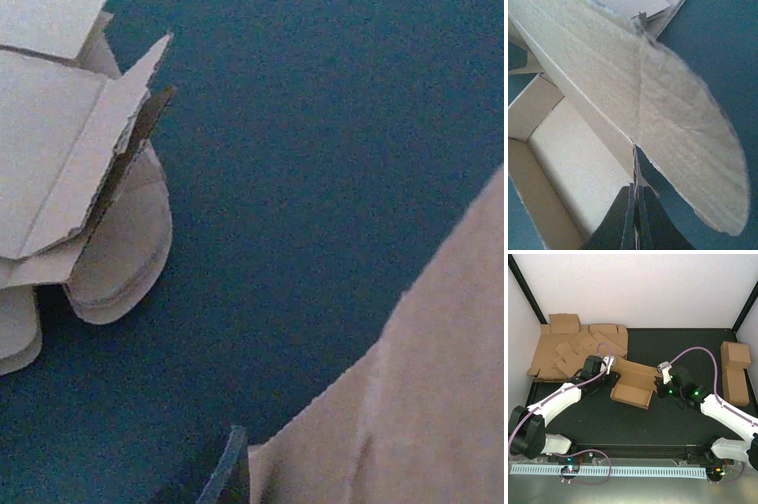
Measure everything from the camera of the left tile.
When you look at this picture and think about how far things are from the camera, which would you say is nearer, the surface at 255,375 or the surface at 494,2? The nearer one is the surface at 255,375.
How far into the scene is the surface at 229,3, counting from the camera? The depth is 0.316 m.
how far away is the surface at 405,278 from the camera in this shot The camera is 0.266 m from the surface at 405,278.
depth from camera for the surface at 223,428 It's 0.219 m away.
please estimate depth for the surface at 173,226 It's roughly 0.252 m from the lens.
